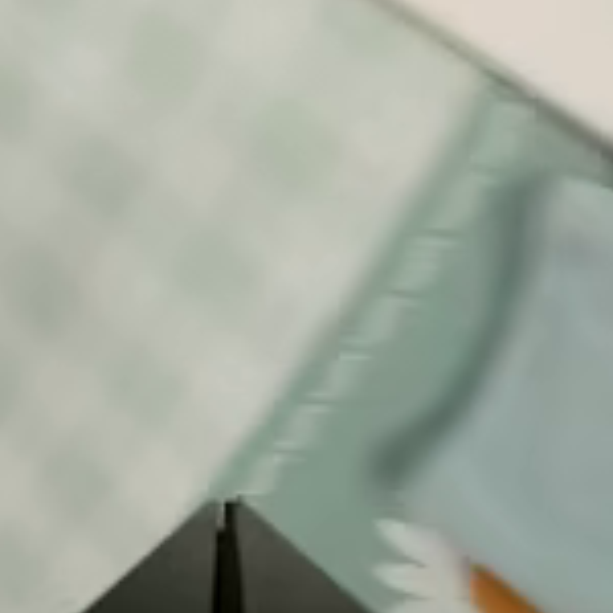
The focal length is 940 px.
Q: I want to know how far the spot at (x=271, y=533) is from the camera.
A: 175 mm.
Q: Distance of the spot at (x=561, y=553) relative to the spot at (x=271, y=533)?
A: 290 mm.
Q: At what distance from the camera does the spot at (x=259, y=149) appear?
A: 487 mm.
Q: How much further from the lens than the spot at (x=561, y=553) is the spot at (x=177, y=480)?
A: 73 mm.
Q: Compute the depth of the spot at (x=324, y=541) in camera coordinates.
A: 475 mm.
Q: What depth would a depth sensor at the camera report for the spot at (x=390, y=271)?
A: 467 mm.
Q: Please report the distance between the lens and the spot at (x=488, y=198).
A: 454 mm.
